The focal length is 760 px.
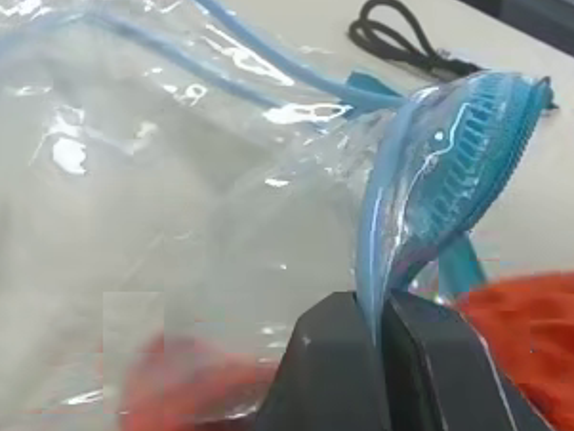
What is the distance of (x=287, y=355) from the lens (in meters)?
0.08

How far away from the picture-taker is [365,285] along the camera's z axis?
0.09 m

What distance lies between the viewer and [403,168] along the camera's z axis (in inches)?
4.31

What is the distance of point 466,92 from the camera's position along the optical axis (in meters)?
0.12

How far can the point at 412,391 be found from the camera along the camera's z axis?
71 mm

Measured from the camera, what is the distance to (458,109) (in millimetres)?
114

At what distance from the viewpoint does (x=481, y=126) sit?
0.364ft

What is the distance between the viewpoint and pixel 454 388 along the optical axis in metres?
0.07

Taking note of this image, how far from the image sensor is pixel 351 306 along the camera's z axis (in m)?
0.09
